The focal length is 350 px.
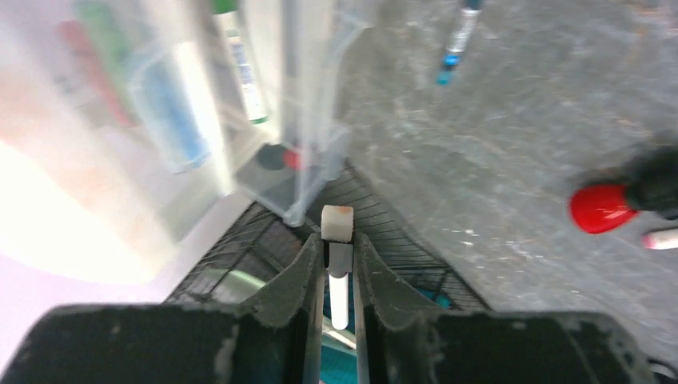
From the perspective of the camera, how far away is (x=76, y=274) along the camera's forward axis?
249mm

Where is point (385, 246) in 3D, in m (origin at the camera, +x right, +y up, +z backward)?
(0.062, -0.081, -0.522)

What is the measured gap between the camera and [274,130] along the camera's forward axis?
30.5cm

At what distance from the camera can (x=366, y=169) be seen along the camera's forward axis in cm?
40.4

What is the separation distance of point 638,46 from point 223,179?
28.0 cm

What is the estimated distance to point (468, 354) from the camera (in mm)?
31

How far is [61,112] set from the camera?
127mm

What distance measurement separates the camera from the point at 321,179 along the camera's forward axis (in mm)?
283

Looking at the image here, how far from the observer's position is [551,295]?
15.54 inches

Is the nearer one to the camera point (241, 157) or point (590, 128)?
point (590, 128)

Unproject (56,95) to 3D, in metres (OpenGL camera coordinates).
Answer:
(-0.103, 0.035, -0.122)

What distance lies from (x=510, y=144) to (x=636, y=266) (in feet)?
0.530

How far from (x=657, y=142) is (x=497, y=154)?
0.101 m

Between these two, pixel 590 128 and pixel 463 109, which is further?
pixel 463 109

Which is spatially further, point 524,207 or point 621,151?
point 524,207

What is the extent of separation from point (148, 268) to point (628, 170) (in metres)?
0.341

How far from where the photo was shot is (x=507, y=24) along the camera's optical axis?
0.701 feet

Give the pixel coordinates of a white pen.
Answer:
[339, 297]
